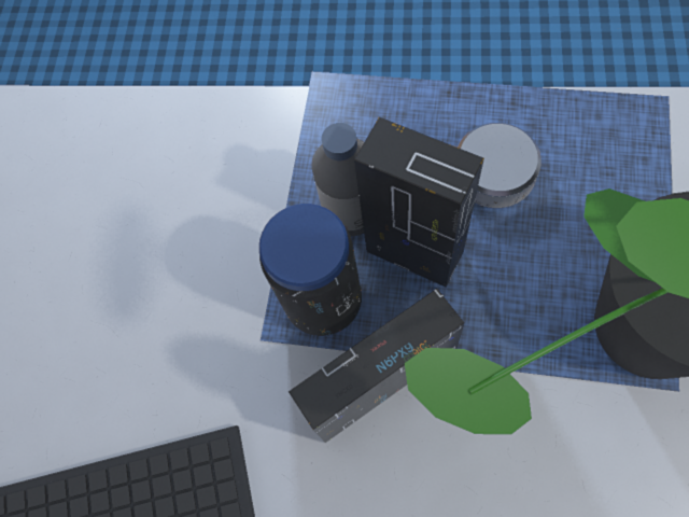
- Depth reading at the can at 503,163? Give it in cm. No need to be exact. Leave out the unit.
= 67
- In the actual world, the box at 416,199 is how far from the can at 503,163? Give it in cm. No need to be exact. Leave out the unit.
= 19
- Find the distance between the bottle at 339,175 and the spot at 368,170. Give it in cm. No need to be exact. Leave out the unit.
= 8
- I'd like the distance from the camera to the jar at 311,268. Give it in cm. No need to be exact. Leave out the unit.
= 52
